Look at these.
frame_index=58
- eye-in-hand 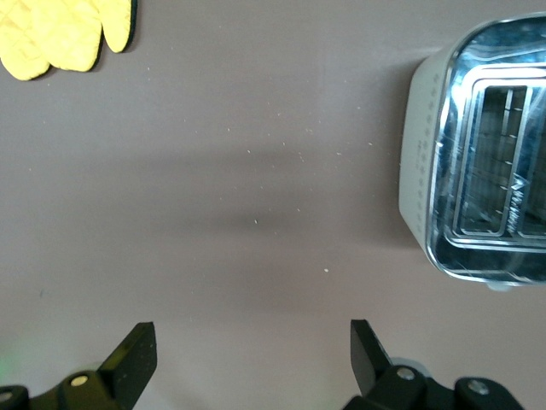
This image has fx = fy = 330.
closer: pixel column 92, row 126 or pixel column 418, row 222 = pixel column 418, row 222
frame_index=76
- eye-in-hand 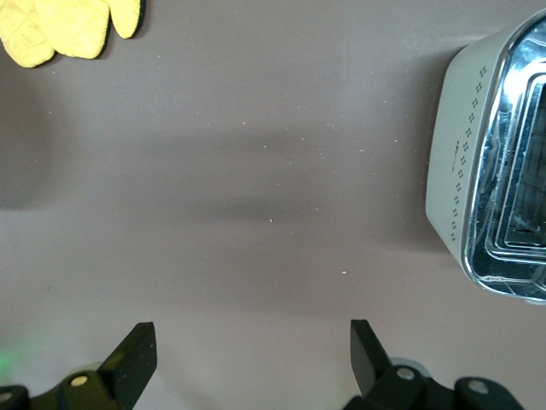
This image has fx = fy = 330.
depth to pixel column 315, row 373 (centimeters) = 59.6
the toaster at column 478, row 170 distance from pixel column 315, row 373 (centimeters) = 46.7
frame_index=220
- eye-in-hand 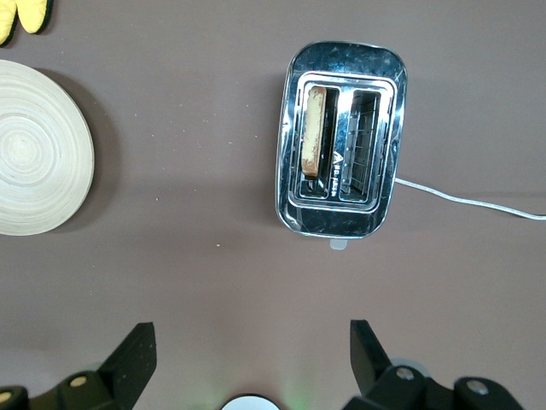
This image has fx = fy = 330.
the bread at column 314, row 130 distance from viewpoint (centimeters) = 41.9
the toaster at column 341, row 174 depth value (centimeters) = 42.9
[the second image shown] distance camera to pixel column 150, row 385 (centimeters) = 68.7
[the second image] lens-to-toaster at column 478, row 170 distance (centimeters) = 28.5
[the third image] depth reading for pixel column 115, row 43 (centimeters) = 56.5
